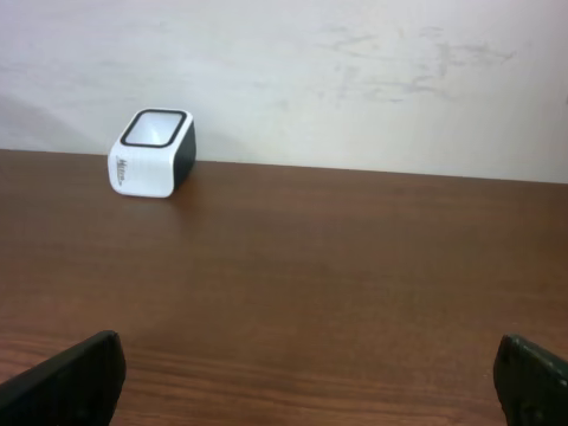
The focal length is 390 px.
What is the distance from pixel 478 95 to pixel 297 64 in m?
0.271

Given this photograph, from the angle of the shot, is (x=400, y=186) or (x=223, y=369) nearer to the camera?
(x=223, y=369)

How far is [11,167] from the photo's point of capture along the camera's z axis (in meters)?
0.621

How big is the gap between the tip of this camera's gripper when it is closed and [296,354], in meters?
0.220

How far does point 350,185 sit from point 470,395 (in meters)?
0.355

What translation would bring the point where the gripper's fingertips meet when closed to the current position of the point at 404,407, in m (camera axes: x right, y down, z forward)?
(0.078, 0.101, 0.166)

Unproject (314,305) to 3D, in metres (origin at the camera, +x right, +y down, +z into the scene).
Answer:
(0.028, 0.085, 0.349)

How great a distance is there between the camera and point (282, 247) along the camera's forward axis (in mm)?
429

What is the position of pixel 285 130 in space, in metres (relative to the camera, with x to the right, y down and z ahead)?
(0.004, -0.131, 0.612)

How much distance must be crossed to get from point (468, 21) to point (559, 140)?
236 millimetres

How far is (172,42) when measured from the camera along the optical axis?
56.8 centimetres

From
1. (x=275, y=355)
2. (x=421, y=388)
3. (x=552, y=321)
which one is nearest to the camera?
(x=421, y=388)

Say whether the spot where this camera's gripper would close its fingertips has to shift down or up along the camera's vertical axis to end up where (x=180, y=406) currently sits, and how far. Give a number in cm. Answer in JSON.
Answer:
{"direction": "down", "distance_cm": 9.7}

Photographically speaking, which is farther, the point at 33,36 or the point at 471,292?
the point at 33,36

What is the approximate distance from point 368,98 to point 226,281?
0.356m

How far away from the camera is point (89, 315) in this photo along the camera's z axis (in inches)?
13.43

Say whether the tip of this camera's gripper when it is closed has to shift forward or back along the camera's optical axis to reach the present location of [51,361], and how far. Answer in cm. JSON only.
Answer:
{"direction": "back", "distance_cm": 1.7}

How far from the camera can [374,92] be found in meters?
0.565

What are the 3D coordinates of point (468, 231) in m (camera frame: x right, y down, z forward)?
(0.228, 0.023, 0.461)

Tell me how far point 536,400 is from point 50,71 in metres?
0.728

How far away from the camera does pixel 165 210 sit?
1.657 ft

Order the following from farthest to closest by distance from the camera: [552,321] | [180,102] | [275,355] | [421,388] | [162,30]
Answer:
[180,102] → [162,30] → [552,321] → [275,355] → [421,388]

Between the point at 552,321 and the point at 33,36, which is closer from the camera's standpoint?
the point at 552,321

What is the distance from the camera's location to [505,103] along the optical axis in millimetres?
547

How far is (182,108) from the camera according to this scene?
0.615 m

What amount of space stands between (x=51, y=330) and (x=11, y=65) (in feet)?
1.625

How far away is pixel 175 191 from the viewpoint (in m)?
0.549
